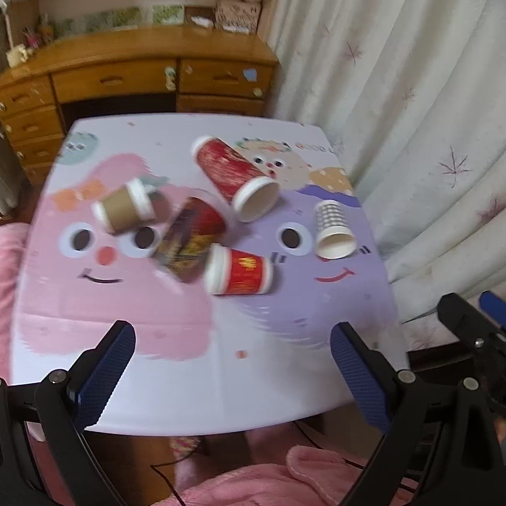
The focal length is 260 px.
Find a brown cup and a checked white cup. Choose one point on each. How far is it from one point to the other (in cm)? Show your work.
Brown cup: at (123, 209), depth ≈ 36.3 cm
Checked white cup: at (332, 230), depth ≈ 42.3 cm
Offset in the image plane ≈ 34.1 cm
Depth offset = 42.3 - 36.3 = 6.0 cm
Straight-line distance = √(offset in the image plane² + depth offset²) = √(34.1² + 6.0²) = 34.6 cm
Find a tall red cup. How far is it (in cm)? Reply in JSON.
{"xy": [235, 177], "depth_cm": 40.4}
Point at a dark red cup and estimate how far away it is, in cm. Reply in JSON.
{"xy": [190, 238], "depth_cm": 34.2}
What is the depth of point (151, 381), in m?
0.31
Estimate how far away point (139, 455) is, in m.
0.71
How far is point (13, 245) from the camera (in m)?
0.49
